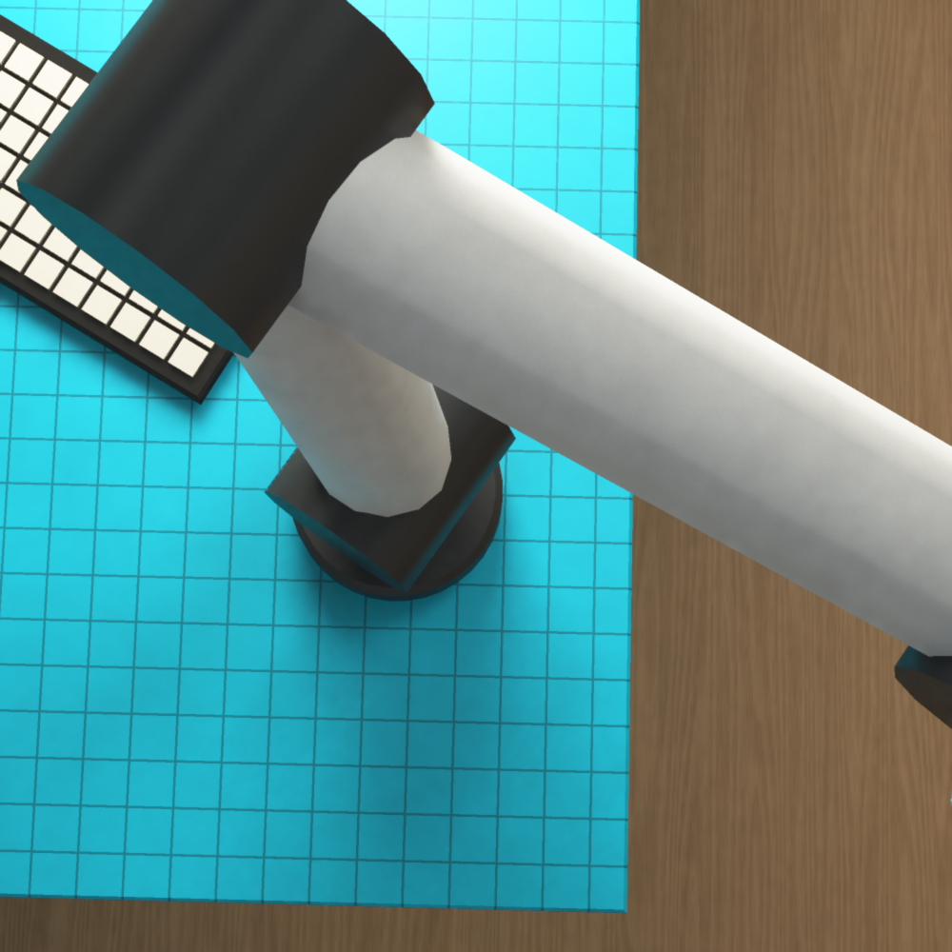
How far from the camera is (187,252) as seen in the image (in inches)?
25.07

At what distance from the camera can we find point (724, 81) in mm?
2188

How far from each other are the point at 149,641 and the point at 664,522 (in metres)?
0.966

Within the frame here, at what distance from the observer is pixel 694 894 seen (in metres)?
2.062

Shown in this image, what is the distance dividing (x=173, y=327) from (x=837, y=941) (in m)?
1.088

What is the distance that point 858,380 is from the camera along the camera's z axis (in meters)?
2.140

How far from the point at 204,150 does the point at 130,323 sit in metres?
0.608

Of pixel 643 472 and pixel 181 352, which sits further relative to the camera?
pixel 181 352

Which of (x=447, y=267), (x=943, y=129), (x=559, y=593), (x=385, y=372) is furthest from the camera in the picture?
(x=943, y=129)

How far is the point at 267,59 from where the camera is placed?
0.641m

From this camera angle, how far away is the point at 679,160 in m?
2.175

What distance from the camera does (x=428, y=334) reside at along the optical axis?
68.3 cm

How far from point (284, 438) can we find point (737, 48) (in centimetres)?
109.6

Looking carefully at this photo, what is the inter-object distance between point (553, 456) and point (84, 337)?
27.1cm

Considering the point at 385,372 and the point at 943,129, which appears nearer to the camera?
the point at 385,372

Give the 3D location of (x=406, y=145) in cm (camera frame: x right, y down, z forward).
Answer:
(-2.1, -10.0, 67.5)

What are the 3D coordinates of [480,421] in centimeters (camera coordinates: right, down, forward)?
(0.2, -2.7, 109.5)

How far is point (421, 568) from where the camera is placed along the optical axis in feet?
3.654

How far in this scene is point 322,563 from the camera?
3.925 ft

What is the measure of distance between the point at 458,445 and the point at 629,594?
7.22 inches

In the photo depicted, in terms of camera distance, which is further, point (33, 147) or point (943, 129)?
point (943, 129)

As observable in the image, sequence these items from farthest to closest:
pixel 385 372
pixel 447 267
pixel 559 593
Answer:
pixel 559 593
pixel 385 372
pixel 447 267

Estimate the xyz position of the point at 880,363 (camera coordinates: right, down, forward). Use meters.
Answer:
(0.389, -0.108, 2.143)
